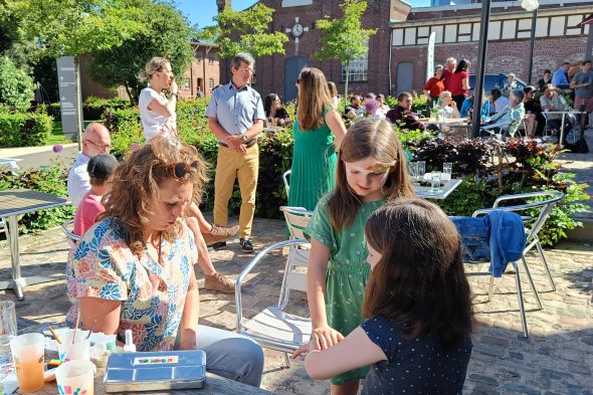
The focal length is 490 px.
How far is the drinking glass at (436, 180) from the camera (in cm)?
444.9
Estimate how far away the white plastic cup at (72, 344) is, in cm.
145.7
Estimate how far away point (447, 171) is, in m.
4.920
